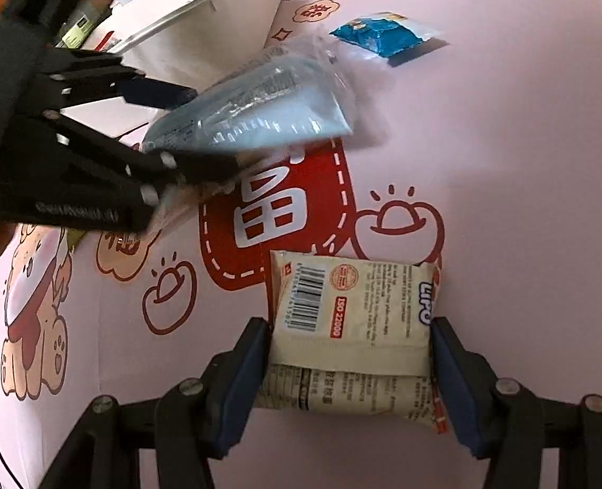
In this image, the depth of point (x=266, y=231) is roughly 165mm.
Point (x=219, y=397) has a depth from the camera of 75mm.
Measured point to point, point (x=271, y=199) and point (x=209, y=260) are 47mm apart.
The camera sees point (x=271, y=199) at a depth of 172mm.
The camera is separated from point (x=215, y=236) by 176mm.
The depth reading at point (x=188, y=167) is 155mm.
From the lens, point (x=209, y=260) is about 171mm away.
